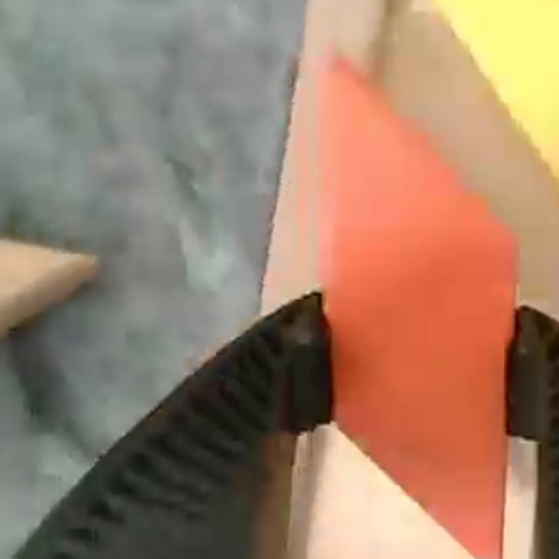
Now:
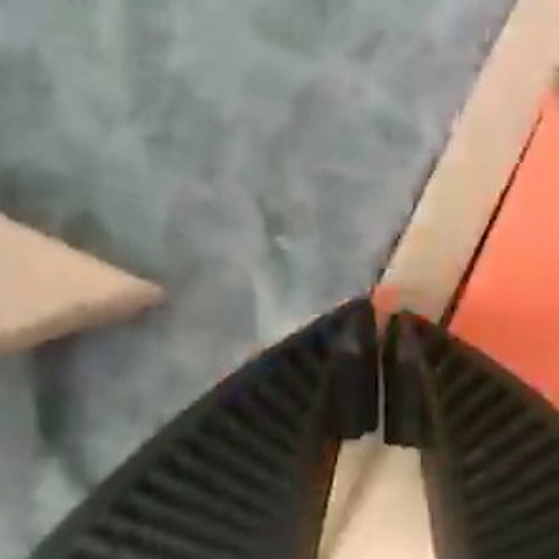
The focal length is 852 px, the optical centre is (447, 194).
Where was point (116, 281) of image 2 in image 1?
[45, 258]
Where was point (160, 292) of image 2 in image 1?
[93, 262]
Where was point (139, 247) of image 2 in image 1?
[66, 223]
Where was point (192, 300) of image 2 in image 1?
[128, 260]
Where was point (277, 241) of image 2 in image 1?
[189, 186]
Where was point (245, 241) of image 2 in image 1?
[159, 193]
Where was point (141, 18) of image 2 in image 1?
[4, 9]
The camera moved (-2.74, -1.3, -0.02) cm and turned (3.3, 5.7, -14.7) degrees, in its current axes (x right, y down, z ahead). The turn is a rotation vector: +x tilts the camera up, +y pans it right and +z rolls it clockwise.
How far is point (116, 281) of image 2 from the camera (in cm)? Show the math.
Same point in image 1: (45, 258)
Lens distortion: small
Without the rotation = (45, 258) rotated by (-3.3, -5.7, 14.7) degrees = (-74, 190)
Disparity in x = -74 - 116 = -190 px
Pixels from centre = -74 - 447 = -521 px
Depth = (focal length * move right - pixels from centre * move ahead) / disparity = (852 * (-2.74) - (-521) * (-0.02)) / (-190) = (-2334.48 - 10.42) / (-190) = -2344.9 / (-190) = 12.3 cm
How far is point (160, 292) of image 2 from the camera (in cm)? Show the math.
Same point in image 1: (93, 262)
Lens distortion: small
Without the rotation = (93, 262) rotated by (-3.3, -5.7, 14.7) degrees = (-24, 207)
Disparity in x = -24 - 160 = -184 px
Pixels from centre = -24 - 447 = -471 px
Depth = (focal length * move right - pixels from centre * move ahead) / disparity = (852 * (-2.74) - (-471) * (-0.02)) / (-184) = (-2334.48 - 9.42) / (-184) = -2343.9 / (-184) = 12.7 cm
